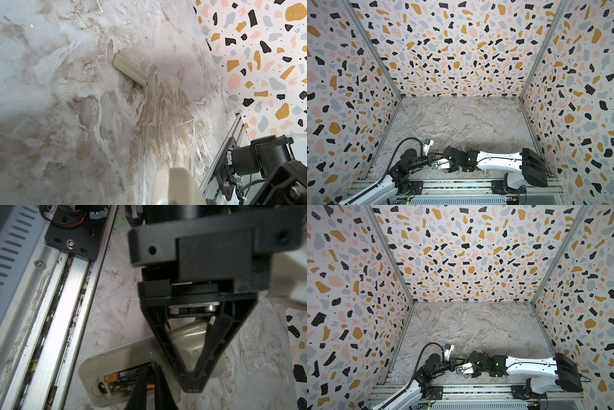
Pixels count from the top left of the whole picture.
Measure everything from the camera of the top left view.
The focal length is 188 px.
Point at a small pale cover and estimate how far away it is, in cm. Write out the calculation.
Pixel: (130, 68)
Edges: (113, 57), (147, 84)
Size in pixels = √((147 − 113)² + (84 − 57)²) = 43 px
True size ≈ 6.2 cm
Depth = focal length × true size / size in pixels = 188 × 6.2 / 43 = 27.1 cm
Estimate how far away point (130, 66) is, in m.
0.277
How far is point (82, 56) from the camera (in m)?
0.215
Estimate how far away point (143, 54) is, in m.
0.322
